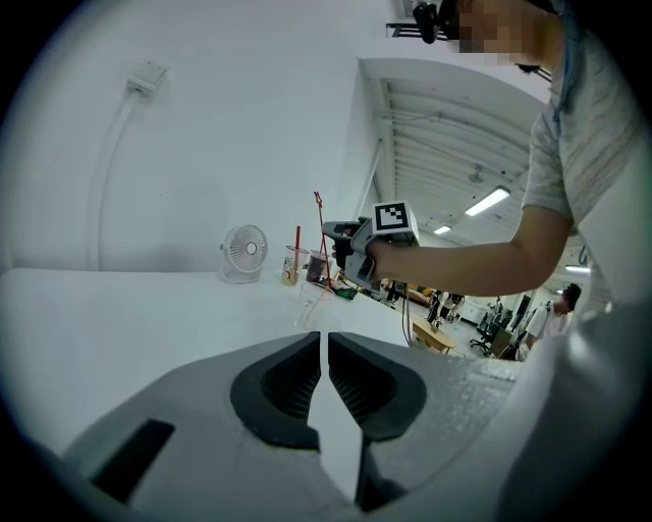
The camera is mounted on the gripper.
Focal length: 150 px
The z-distance from the camera to pixel (281,311) is 38 centimetres.
Of pixel (282,210) and pixel (415,139), the camera is closer to pixel (282,210).
The direct distance between pixel (295,304) and pixel (415,139) works out to 258 centimetres.
Taking depth into account, pixel (400,150) and pixel (310,242) are 231 centimetres apart.
A string stretched from pixel (281,311) to pixel (282,210) would measure 56 centimetres.
Measured from the camera, pixel (376,193) is 334 centimetres away.
